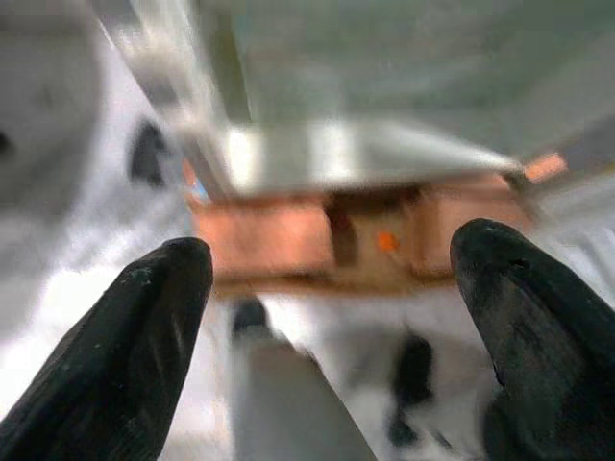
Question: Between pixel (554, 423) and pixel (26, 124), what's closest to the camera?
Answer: Pixel (554, 423)

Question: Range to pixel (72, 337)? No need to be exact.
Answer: 6 centimeters

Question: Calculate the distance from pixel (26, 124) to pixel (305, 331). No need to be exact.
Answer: 68 centimeters

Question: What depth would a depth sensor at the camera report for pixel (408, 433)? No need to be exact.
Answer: 65 centimeters

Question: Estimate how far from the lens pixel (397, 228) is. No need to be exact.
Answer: 70 centimeters

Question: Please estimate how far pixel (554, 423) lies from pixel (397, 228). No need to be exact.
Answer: 64 centimeters

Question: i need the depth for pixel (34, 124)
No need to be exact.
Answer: 76 centimeters

